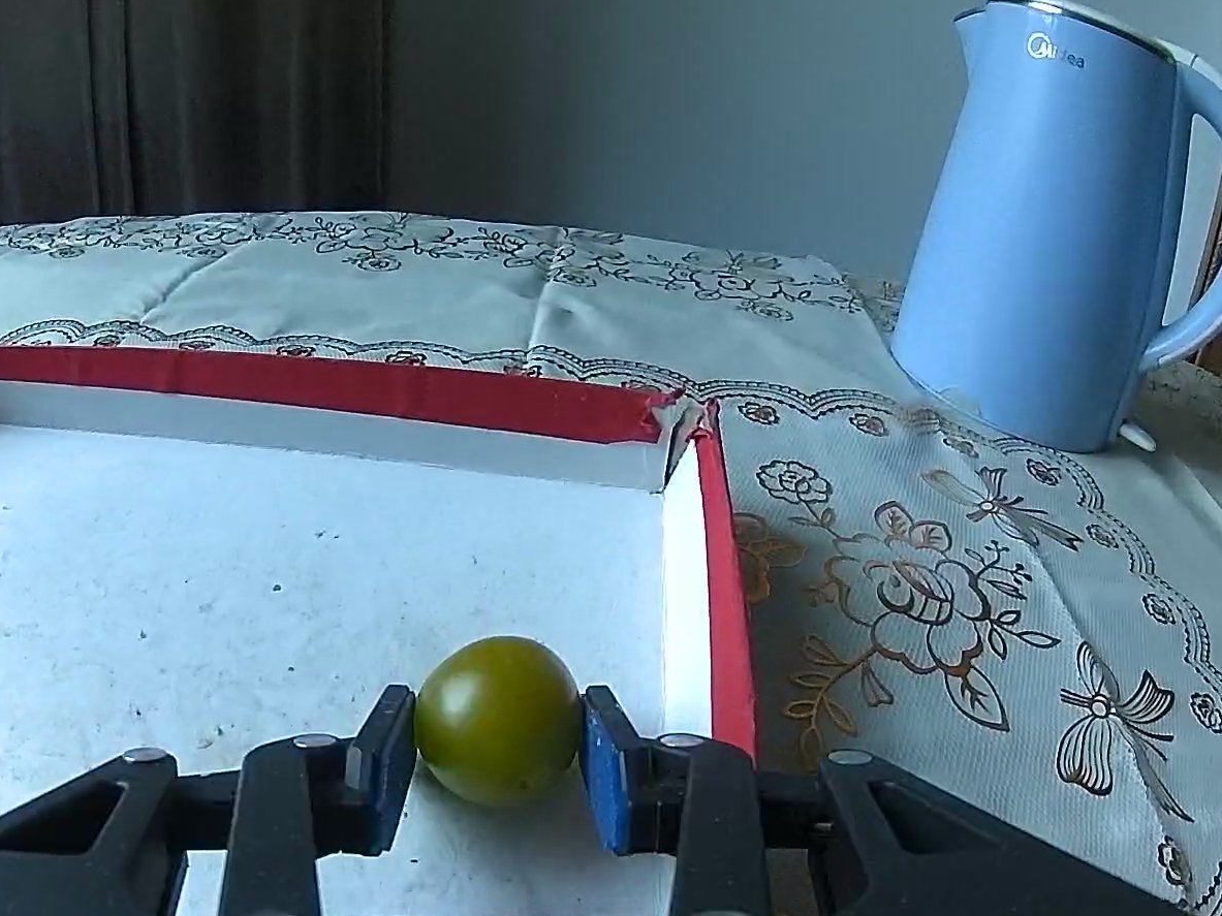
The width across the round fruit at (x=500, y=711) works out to 1.2 inches.
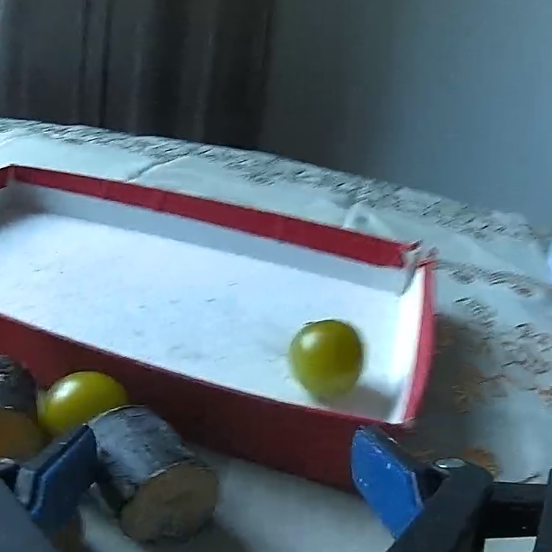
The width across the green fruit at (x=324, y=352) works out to 1.3 inches.
